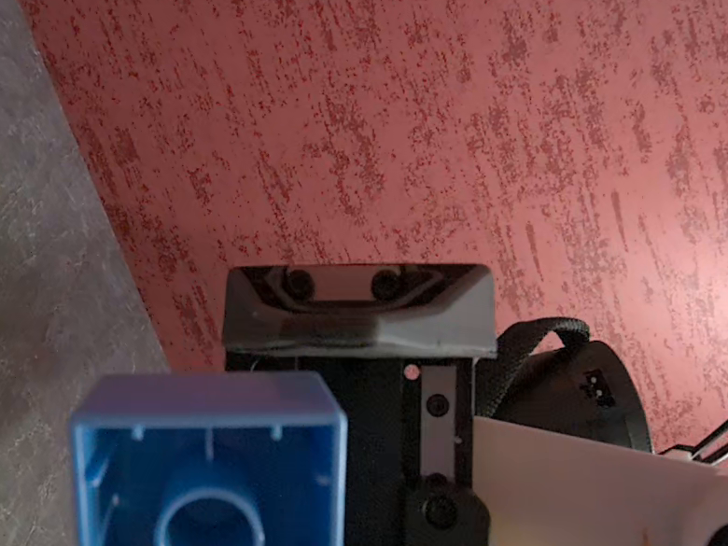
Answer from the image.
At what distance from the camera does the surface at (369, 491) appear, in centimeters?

From the lens, the surface at (369, 491) is about 16.7 cm away.

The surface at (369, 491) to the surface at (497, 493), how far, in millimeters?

The Euclidean distance from the surface at (369, 491) to the surface at (497, 493) measures 34 mm.

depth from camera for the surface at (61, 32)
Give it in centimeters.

Along the camera's viewing axis, the surface at (61, 32) is 72.3 cm out.

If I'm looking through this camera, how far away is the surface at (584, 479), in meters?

The surface at (584, 479) lies at roughly 0.169 m from the camera.

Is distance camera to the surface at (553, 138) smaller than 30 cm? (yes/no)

no

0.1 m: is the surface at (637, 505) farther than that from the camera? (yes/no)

yes

